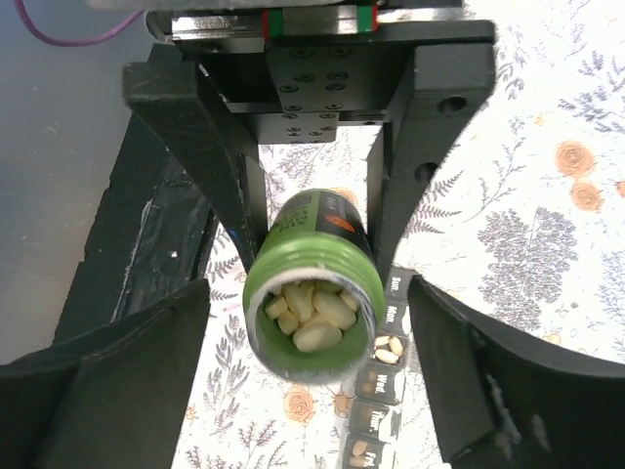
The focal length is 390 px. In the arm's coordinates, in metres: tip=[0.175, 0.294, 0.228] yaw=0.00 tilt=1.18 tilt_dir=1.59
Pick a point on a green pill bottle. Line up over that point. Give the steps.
Green pill bottle: pixel (315, 241)
Spot straight below the gripper: (309, 288)
Offset right in the image: about 0.004 m
Offset up in the image: about 0.010 m
Image right, in the arm's axes = (cos(yaw), sin(yaw)) = (cos(0.00), sin(0.00)) = (1.000, 0.000)
Image up, in the arm's axes = (-sin(yaw), cos(yaw)) = (0.000, 1.000)
Move = offset right * image right + offset up * image up = 0.004 * (1.000, 0.000) + 0.010 * (0.000, 1.000) = (0.004, 0.010) m
Target = tip + move = (0.175, 0.294) + (0.004, 0.010) = (0.179, 0.304) m
Length of the move = sqrt(0.004^2 + 0.010^2) = 0.011 m
Lined up before the move (within 0.02 m)? 0.011 < 0.02, so yes
